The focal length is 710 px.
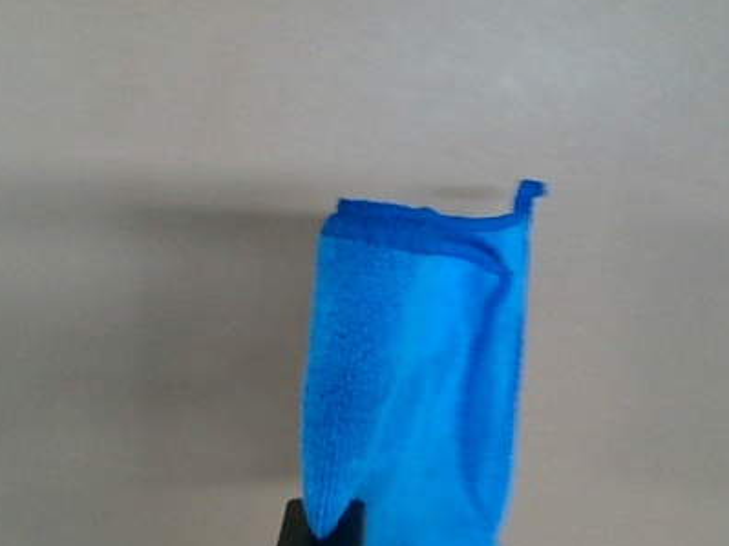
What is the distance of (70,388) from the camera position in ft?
1.345

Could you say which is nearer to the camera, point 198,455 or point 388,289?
point 388,289

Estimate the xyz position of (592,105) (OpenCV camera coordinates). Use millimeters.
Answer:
(121, -89, 372)

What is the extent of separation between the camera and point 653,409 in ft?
1.324

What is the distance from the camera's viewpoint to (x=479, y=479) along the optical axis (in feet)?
0.563

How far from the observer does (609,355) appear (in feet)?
1.305

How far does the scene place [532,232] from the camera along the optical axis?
38.6cm

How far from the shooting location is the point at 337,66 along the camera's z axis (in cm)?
37.2

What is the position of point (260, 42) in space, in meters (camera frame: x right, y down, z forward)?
(-0.054, -0.120, 0.371)

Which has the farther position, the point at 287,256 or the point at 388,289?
the point at 287,256

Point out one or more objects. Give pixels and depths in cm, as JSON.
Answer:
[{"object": "towel", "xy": [421, 369], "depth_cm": 16.0}]

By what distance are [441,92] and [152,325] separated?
20.6 centimetres

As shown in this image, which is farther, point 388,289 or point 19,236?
point 19,236

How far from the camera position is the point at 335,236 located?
159 millimetres

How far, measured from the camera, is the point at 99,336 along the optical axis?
0.404 m

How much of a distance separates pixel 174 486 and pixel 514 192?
262 millimetres

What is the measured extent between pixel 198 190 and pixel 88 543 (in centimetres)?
22.8

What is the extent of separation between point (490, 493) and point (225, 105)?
0.890ft
